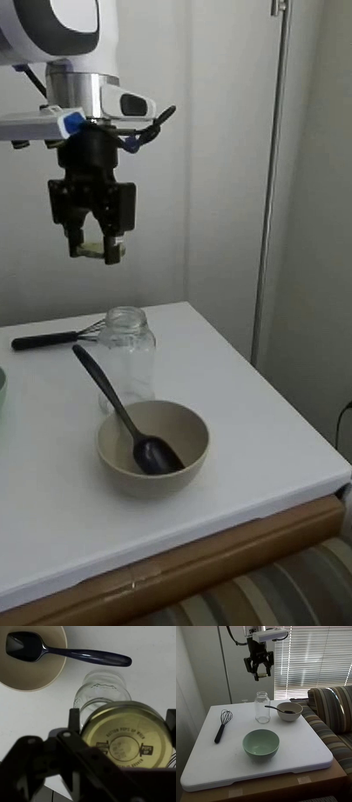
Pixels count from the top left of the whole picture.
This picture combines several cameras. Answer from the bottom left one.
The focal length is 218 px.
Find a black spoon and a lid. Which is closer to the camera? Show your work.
Black spoon: pixel (72, 652), depth: about 31.9 cm
Lid: pixel (124, 748), depth: about 15.0 cm
Compare the depths: 15.0 < 31.9
Closer to the camera: lid
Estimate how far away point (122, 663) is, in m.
0.278
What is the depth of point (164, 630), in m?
0.386
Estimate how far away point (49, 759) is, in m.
0.113
